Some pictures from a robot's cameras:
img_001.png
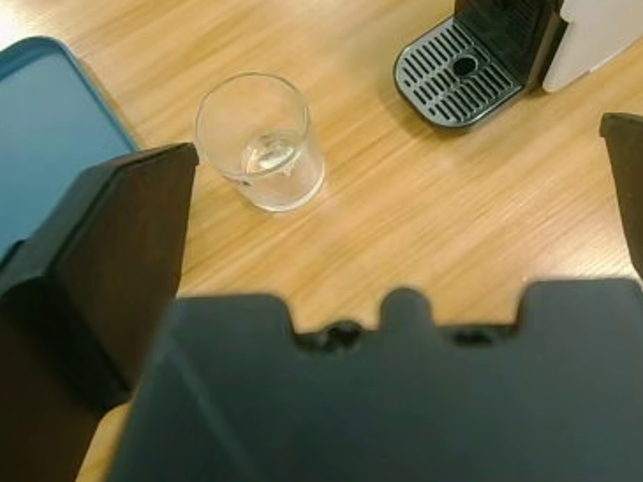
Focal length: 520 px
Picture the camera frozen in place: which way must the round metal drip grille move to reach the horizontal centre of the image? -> left
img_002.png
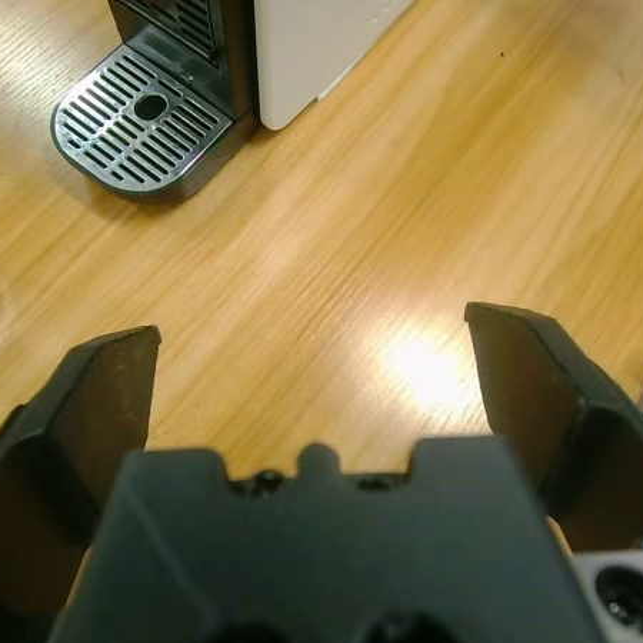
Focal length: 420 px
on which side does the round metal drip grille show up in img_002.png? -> left
